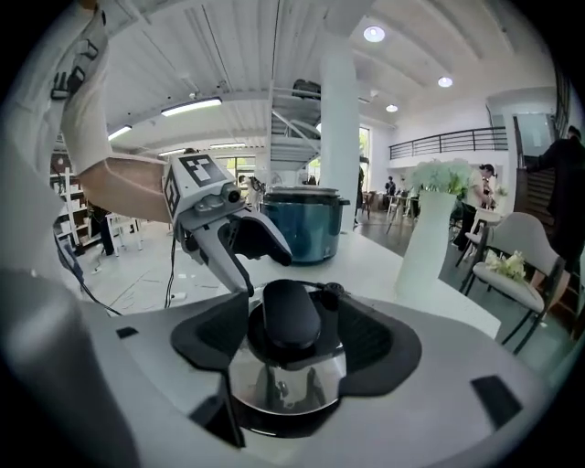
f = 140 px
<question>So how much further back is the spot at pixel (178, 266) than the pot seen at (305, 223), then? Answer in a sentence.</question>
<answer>The spot at pixel (178, 266) sits deeper in the scene than the pot seen at (305, 223), by 4.2 feet.</answer>
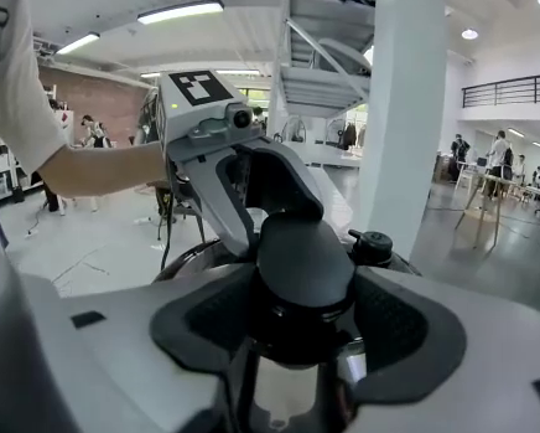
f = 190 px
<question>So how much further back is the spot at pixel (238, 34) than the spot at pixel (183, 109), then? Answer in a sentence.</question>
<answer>The spot at pixel (238, 34) sits deeper in the scene than the spot at pixel (183, 109), by 7.3 feet.</answer>
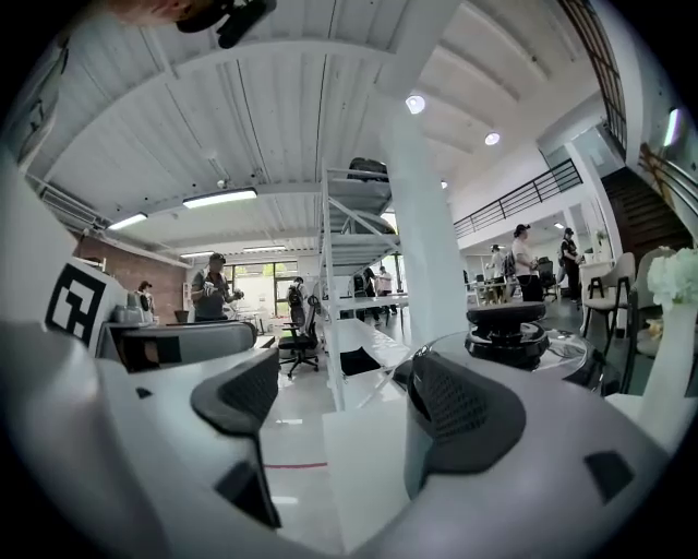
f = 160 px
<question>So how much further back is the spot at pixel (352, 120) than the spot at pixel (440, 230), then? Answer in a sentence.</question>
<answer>The spot at pixel (352, 120) sits deeper in the scene than the spot at pixel (440, 230), by 2.0 feet.</answer>
